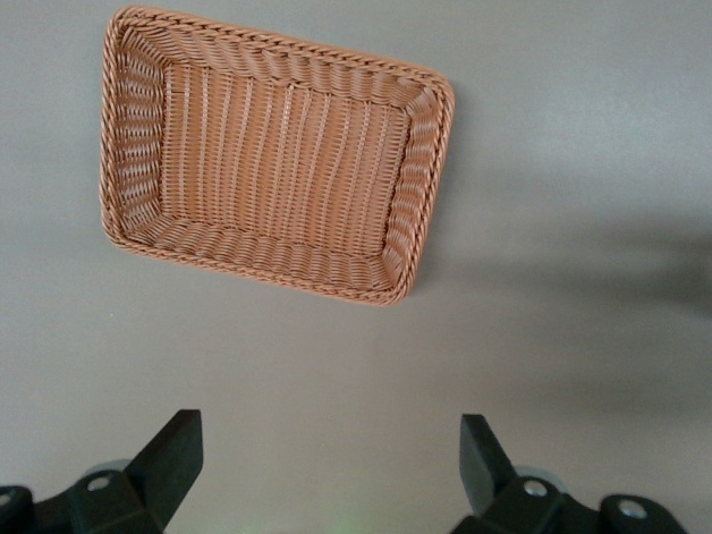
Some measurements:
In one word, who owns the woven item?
Unknown
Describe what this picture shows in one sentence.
An empty, rectangular woven basket sits on a plain grey surface, with two black gripper fingers visible at the bottom of the view.
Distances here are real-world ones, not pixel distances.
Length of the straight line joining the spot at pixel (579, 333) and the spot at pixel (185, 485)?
527 millimetres
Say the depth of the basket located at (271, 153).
502 millimetres
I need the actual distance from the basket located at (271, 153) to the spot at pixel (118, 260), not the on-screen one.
240 millimetres
